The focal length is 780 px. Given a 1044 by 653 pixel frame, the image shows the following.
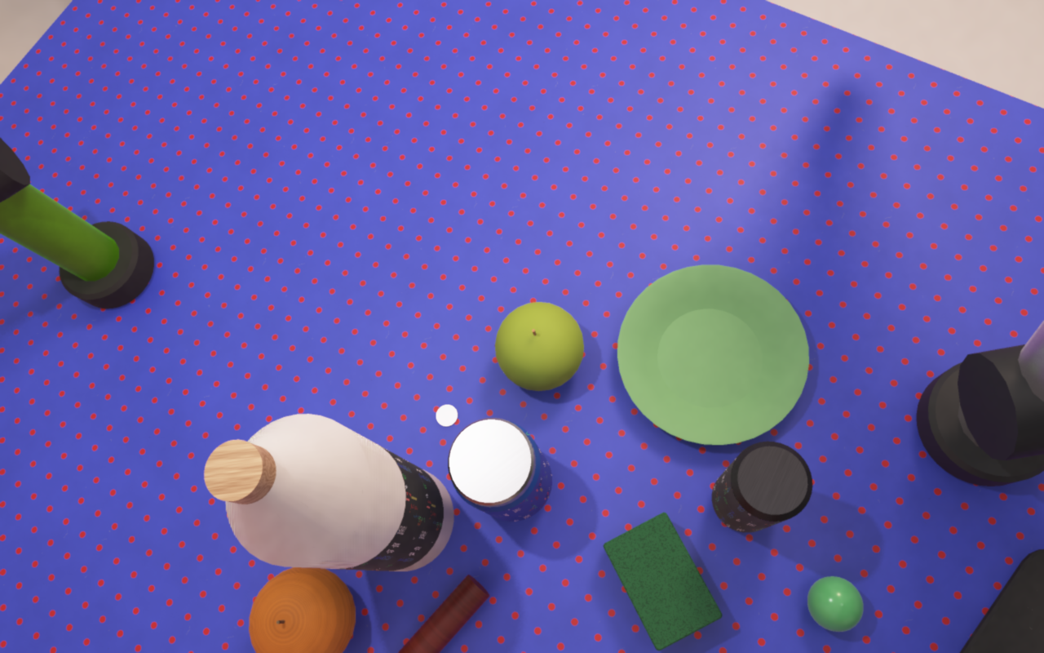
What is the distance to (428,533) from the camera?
1.954 feet

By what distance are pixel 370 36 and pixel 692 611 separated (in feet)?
2.137

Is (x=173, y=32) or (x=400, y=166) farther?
(x=173, y=32)

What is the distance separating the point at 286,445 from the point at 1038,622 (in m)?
0.559

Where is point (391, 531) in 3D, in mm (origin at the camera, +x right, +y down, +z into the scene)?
(-85, 134, 509)

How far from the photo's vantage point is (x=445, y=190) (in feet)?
2.526

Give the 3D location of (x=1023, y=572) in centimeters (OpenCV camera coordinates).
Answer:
(38.1, 18.7, 59.4)

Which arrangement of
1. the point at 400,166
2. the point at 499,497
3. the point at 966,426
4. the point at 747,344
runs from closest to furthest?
the point at 499,497 → the point at 966,426 → the point at 747,344 → the point at 400,166

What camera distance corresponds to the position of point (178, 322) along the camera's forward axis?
0.763 m

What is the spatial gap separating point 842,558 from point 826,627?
6.1 cm

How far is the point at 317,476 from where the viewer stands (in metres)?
0.422

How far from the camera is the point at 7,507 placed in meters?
0.726

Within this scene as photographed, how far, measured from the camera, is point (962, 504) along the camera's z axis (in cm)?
62.3

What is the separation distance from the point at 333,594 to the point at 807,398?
419 mm

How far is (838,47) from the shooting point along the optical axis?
0.763 meters

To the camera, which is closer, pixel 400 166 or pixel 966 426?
pixel 966 426

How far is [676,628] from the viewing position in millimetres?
586
